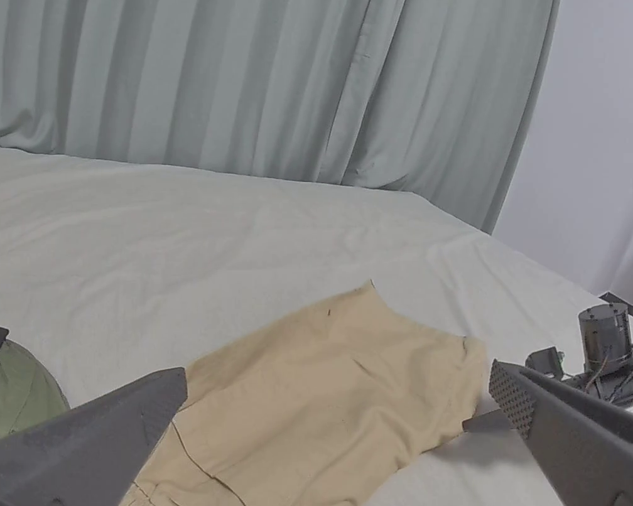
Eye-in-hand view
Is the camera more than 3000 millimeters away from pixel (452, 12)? no
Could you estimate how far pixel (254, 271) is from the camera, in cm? around 59 centimeters
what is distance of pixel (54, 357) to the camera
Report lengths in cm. around 30 centimeters
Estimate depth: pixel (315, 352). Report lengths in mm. around 409 millimeters
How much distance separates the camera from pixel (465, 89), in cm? around 145 centimeters
